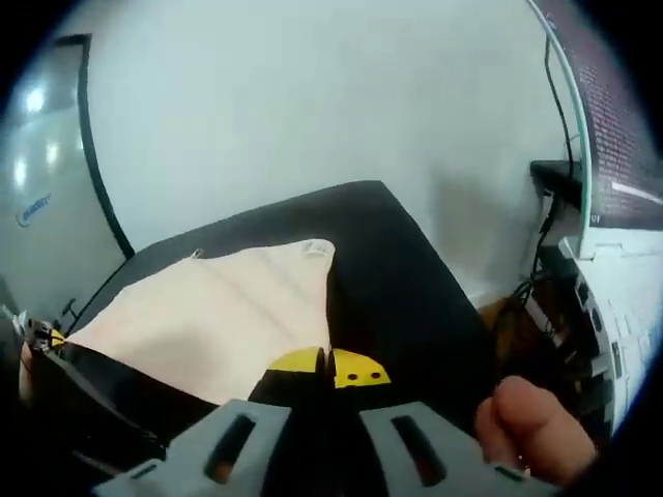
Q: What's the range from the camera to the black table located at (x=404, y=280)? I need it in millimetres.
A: 252mm.
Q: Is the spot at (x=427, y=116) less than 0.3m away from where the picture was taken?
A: No.
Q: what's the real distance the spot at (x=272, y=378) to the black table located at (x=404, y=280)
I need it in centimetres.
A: 20.8cm.
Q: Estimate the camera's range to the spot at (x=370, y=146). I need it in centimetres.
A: 60.2cm.
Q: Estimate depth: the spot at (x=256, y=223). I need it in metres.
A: 0.559m.
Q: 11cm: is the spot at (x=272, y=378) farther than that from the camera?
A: No.
